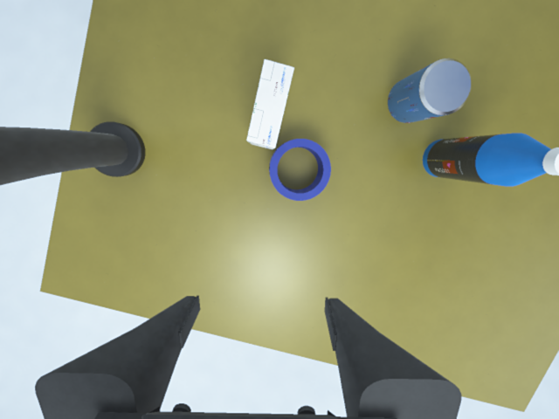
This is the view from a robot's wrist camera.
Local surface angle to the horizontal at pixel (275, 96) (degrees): 0°
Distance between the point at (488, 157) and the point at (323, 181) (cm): 22.2 cm
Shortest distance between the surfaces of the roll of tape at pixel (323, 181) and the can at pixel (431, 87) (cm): 13.8 cm
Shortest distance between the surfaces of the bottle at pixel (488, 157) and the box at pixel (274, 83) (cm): 27.0 cm
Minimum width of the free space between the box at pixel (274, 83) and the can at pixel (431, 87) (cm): 17.7 cm
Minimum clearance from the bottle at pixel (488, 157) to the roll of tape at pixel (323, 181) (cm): 18.1 cm
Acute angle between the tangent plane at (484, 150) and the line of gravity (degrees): 0°
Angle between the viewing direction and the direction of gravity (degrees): 12°
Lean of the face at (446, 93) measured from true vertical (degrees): 90°
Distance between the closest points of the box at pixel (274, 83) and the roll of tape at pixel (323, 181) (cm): 0.6 cm
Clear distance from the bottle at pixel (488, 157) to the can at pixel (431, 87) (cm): 5.1 cm
